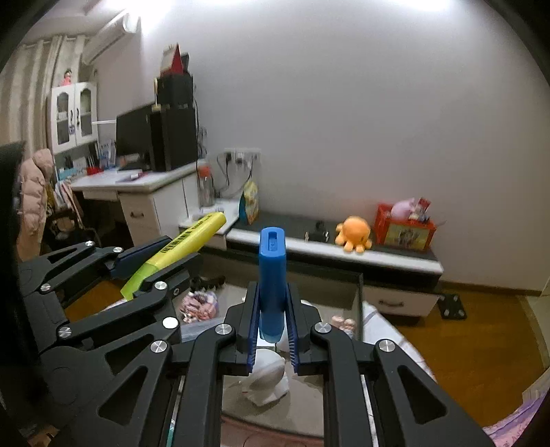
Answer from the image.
Camera-to-white desk at pixel 138,186 range? Answer in a sentence.
I'd estimate 0.860 meters.
How far back from the patterned pouch at pixel 199,306 is the red box at pixel 402,230 along the optical axis? Tell me briefly.
Looks like 0.663 meters.
Determine whether the blue highlighter at pixel 272,268 is located at a distance greater than 0.18 meters from the camera.
No.
What depth does the camera see the surface at 106,222 at? Tell me briefly.
1.699 meters.
Does the surface at 135,84 lie farther from the camera than the low bench at pixel 330,254?
Yes.
Estimate depth: the orange plush octopus at pixel 354,232. Answer in a sentence.
The orange plush octopus at pixel 354,232 sits about 0.940 meters away.
